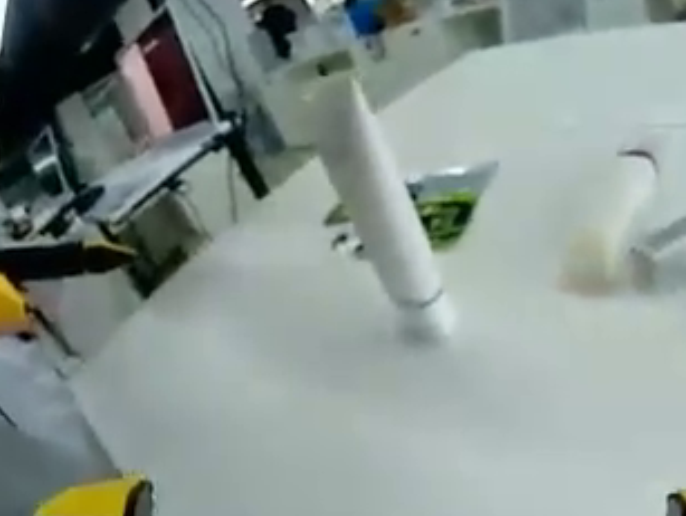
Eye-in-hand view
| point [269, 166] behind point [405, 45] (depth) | 1.46 m |
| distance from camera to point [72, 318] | 1.74 m |
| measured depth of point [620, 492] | 0.17 m |
